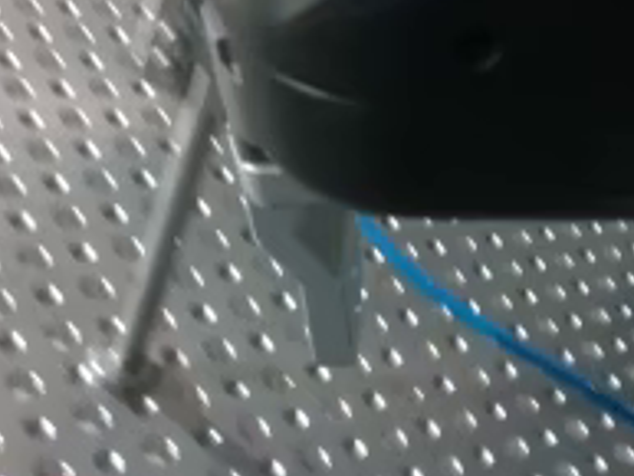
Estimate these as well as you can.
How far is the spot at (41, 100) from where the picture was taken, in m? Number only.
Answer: 0.360
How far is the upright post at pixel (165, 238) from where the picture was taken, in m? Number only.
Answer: 0.255
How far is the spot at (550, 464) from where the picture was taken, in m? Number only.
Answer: 0.325
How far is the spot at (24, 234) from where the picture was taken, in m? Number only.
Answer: 0.320
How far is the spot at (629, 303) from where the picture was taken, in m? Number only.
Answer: 0.391
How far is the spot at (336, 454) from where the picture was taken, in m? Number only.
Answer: 0.301
